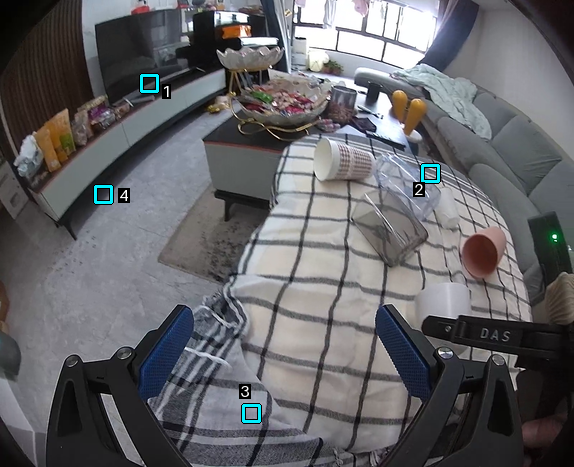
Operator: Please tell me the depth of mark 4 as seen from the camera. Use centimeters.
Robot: Depth: 103.7 centimeters.
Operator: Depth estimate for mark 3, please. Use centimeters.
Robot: Somewhere near 14.4 centimeters.
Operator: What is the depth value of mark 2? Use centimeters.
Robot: Mark 2 sits about 41.6 centimeters away.
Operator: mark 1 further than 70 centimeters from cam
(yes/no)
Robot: yes
